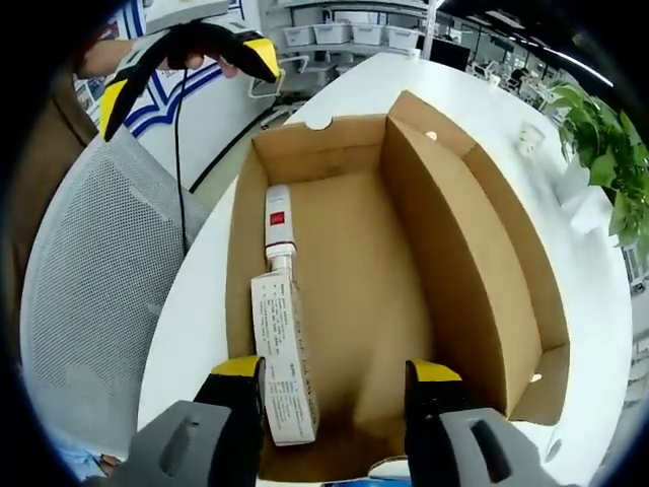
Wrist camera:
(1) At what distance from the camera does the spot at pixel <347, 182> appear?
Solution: Approx. 26.0 centimetres.
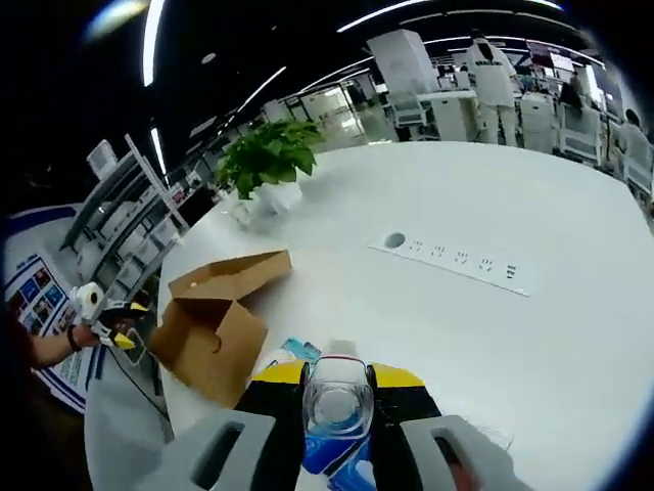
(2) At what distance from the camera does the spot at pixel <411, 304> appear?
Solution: Approx. 28.3 centimetres.
